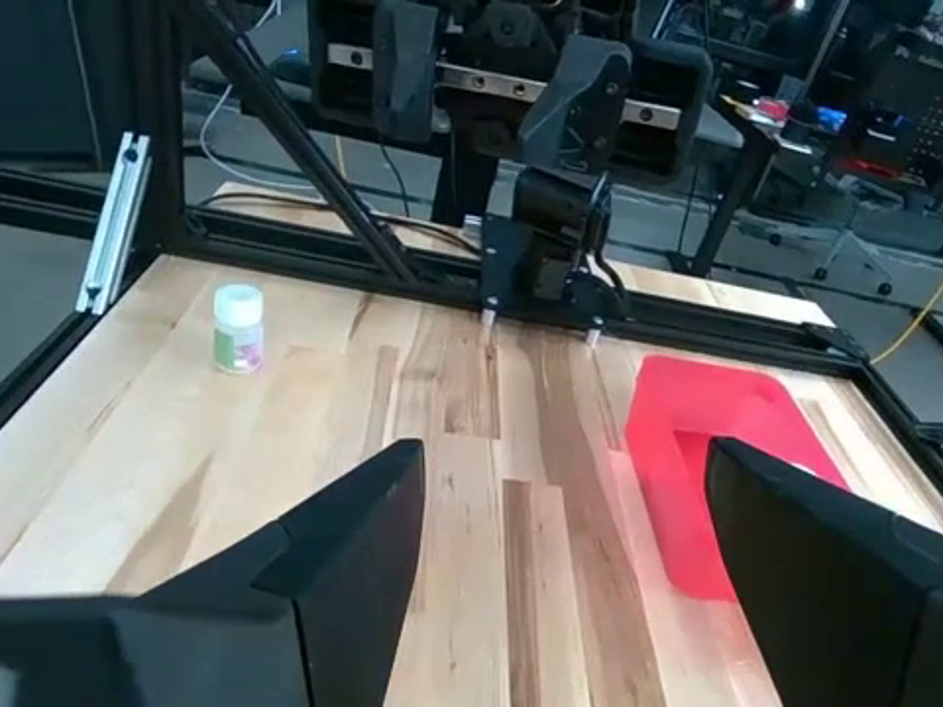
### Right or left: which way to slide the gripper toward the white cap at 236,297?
My answer: left.

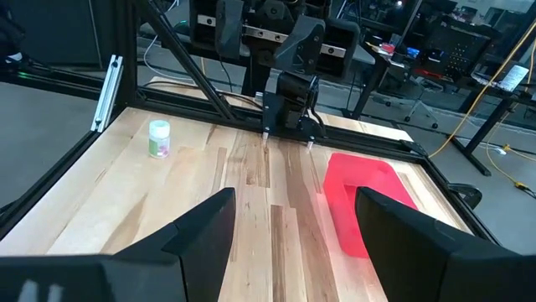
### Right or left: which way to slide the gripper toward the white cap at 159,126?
My answer: left.

